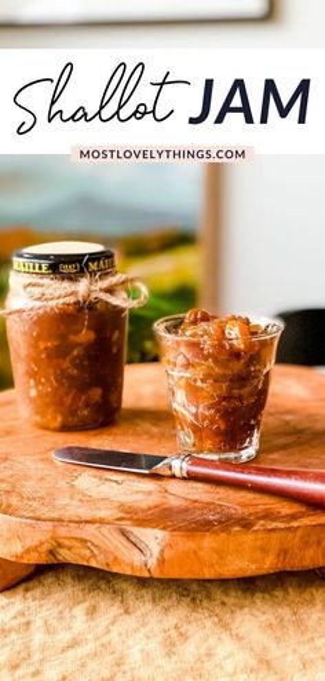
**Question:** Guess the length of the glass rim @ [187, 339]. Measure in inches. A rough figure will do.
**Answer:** A ruler laid along the glass rim @ [187, 339] would read about 3 in.

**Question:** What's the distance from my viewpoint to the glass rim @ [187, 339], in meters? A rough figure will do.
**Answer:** Along the camera's viewing axis, the glass rim @ [187, 339] is 0.80 m out.

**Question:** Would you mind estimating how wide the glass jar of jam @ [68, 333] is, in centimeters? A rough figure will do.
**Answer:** The width of the glass jar of jam @ [68, 333] is 7 cm.

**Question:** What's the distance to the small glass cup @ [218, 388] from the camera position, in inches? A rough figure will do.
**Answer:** Looking through the camera, the small glass cup @ [218, 388] is about 32 in away.

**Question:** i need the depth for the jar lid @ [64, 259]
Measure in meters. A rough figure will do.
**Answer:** In camera coordinates, the jar lid @ [64, 259] has a depth of 0.85 m.

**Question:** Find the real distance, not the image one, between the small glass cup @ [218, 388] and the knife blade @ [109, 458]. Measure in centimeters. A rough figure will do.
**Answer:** Going straight from the small glass cup @ [218, 388] to the knife blade @ [109, 458] covers 7 cm.

